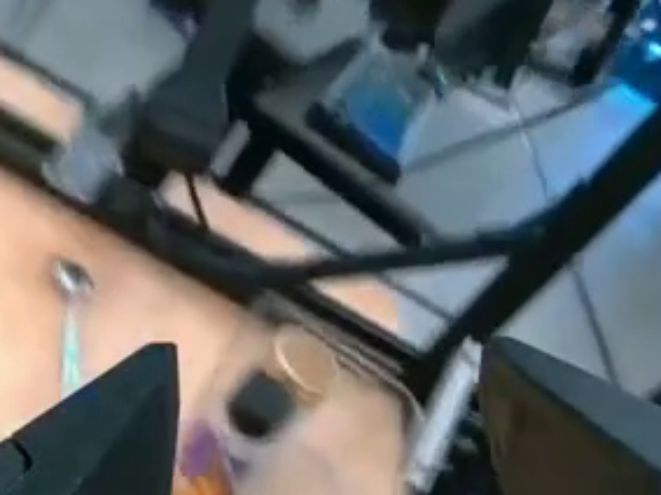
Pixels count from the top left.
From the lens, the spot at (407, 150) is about 106.9 cm away.
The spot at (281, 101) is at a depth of 101.3 cm.
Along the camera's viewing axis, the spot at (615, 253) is 433.5 cm out.
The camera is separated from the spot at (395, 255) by 73.7 cm.
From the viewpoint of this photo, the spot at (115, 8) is 305.2 cm away.
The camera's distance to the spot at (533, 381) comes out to 9.2 cm.
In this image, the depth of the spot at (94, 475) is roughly 6.7 cm.
